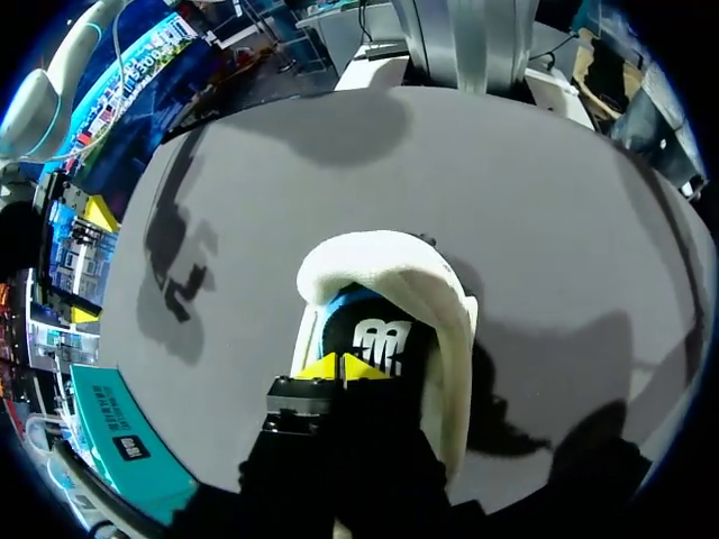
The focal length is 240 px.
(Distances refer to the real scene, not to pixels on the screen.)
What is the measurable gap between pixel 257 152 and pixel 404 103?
199 millimetres

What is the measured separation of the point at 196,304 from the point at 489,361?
309 millimetres

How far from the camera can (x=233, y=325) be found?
21.8 cm

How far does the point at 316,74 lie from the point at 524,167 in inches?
86.01

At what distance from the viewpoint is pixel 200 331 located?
0.233m

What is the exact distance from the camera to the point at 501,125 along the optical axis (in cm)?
17.9

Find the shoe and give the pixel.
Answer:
[439, 310]

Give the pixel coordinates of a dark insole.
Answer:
[376, 335]

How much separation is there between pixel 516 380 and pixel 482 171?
0.175m

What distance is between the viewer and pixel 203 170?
319 mm

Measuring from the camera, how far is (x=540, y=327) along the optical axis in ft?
0.434

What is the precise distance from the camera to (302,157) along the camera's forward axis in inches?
9.63

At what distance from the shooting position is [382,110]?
229 millimetres

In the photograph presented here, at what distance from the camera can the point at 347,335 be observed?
12.3 centimetres

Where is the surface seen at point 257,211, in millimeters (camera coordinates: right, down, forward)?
(-104, -63, 244)

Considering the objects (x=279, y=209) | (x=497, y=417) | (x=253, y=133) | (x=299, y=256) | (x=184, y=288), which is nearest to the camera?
(x=497, y=417)

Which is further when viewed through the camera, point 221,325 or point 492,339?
point 221,325

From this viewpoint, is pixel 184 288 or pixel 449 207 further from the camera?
pixel 184 288

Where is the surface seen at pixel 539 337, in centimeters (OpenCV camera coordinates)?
(14.0, 5.1, 13.0)
